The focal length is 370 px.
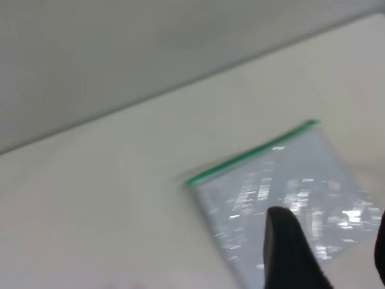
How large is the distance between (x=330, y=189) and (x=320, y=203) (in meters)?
0.034

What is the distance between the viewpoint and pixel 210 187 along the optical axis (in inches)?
26.27

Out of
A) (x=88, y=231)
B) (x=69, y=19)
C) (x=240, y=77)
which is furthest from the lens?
(x=240, y=77)

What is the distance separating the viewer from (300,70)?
2.669 feet

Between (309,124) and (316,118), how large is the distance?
27 mm

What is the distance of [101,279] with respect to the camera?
1.911 ft

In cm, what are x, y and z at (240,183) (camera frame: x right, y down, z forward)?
(8.2, 6.4, 67.8)

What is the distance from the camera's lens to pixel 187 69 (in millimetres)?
706

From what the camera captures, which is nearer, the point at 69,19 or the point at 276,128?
the point at 69,19

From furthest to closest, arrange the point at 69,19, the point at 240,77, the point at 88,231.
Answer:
the point at 240,77, the point at 88,231, the point at 69,19

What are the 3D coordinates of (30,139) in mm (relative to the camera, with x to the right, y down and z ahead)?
(-291, -17, 651)

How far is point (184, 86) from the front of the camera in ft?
2.460

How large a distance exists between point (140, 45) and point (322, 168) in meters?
0.411

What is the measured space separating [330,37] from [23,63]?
67.9 centimetres

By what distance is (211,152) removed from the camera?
27.67 inches

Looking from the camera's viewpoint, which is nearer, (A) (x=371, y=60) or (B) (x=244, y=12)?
(B) (x=244, y=12)

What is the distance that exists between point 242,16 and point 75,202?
0.429 m

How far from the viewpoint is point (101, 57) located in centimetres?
55.8

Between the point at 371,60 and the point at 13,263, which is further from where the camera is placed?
the point at 371,60

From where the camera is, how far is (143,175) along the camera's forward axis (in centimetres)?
66.0

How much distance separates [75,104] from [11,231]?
0.227m

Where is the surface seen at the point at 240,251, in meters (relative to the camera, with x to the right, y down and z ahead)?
(0.075, 0.177, 0.636)

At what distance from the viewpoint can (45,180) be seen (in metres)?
0.625
